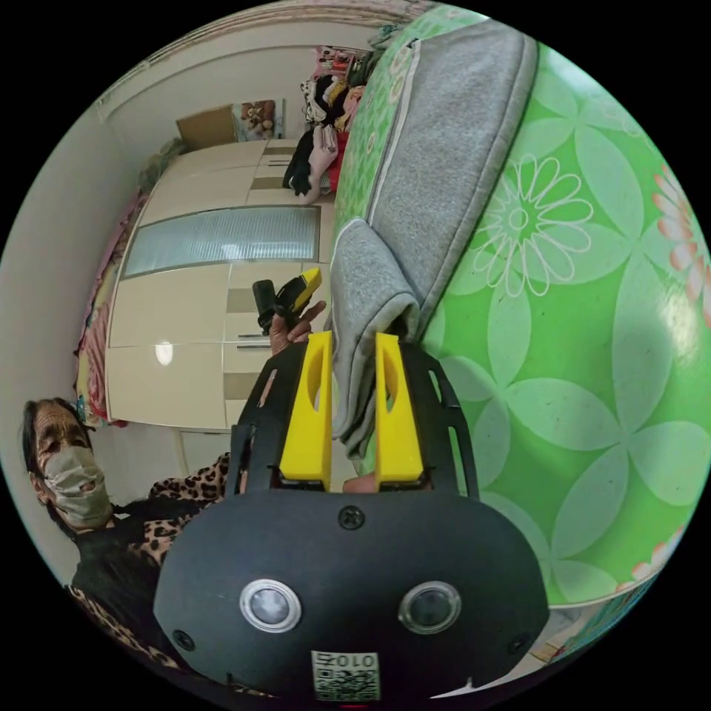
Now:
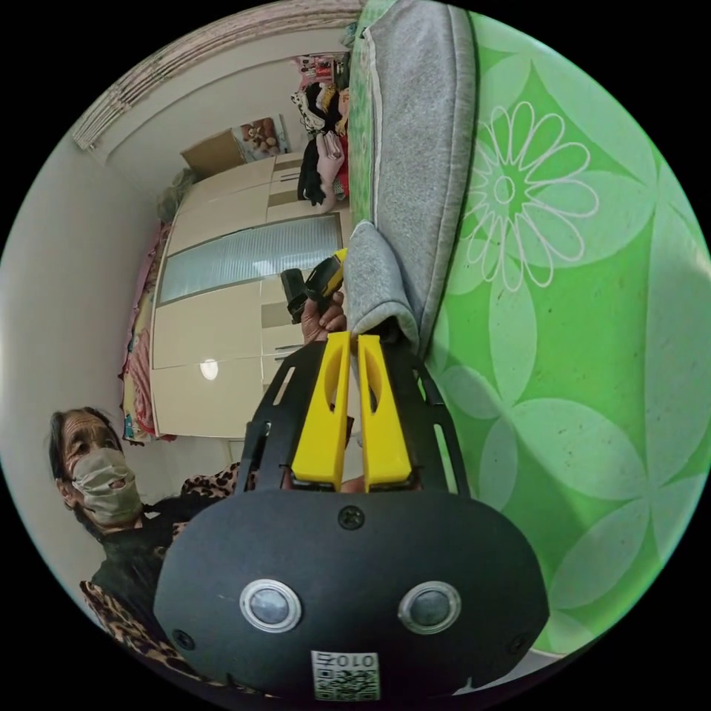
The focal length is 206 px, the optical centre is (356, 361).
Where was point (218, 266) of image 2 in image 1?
[190, 244]
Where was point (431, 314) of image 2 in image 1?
[429, 310]
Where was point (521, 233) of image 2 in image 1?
[527, 254]
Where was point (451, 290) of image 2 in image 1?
[452, 291]
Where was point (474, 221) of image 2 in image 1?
[485, 237]
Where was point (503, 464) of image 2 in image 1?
[496, 438]
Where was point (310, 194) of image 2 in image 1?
[296, 183]
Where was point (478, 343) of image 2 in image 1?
[476, 336]
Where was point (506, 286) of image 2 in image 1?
[507, 292]
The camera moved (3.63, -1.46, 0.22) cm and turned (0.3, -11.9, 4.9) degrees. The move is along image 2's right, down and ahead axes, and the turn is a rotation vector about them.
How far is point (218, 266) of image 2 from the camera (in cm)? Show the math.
Match in image 1: (190, 244)
Lens distortion: too large to triangulate
Estimated depth ≈ 127.0 cm
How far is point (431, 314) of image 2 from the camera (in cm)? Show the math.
Match in image 1: (429, 310)
Lens distortion: small
With the camera's turn undone = (429, 310) rotated by (-0.3, 11.9, -4.9) degrees = (476, 297)
Disparity in x = 476 - 431 = 45 px
Pixels from centre = 476 - 356 = 120 px
Depth = (focal length · move right - pixels from centre · move ahead) / disparity = (206 · 3.63 - 120 · 0.22) / 45 = (747.78 - 26.4) / 45 = 721.38 / 45 = 16.0 cm
